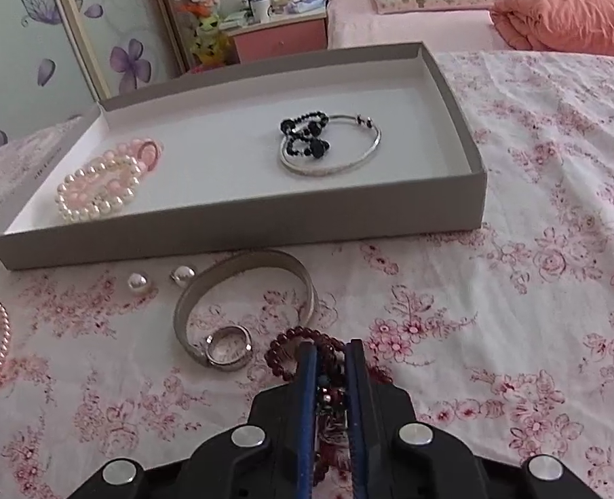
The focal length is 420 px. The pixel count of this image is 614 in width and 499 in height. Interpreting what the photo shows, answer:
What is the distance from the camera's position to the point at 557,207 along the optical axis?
201 mm

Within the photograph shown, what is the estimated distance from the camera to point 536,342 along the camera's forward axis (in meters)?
0.15

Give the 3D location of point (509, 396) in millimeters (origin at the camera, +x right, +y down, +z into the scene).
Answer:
(76, 56, 138)

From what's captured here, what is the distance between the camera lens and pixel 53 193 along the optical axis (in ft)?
1.05

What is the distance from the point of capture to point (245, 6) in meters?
1.97

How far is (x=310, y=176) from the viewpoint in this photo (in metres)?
0.26

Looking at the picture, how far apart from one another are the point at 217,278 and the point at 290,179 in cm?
8.6

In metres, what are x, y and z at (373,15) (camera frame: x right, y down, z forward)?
(0.265, -0.973, 1.537)

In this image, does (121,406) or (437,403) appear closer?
(437,403)

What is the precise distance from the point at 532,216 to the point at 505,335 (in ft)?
0.26

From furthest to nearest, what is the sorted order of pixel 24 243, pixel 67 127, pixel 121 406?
pixel 67 127
pixel 24 243
pixel 121 406

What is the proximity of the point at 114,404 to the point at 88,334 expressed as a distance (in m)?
0.05

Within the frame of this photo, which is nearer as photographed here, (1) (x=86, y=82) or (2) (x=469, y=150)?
(2) (x=469, y=150)

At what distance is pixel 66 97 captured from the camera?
51.28 inches

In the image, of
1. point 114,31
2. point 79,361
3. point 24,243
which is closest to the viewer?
point 79,361

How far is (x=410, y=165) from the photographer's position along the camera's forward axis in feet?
0.81

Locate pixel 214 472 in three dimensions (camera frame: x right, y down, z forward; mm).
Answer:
(-16, 38, 63)

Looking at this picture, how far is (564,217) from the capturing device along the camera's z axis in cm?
19.5

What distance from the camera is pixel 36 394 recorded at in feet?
0.59

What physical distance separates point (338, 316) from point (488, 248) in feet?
0.27

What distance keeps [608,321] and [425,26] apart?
1511 mm

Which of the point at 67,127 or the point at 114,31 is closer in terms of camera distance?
the point at 67,127

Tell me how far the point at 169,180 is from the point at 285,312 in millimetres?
159
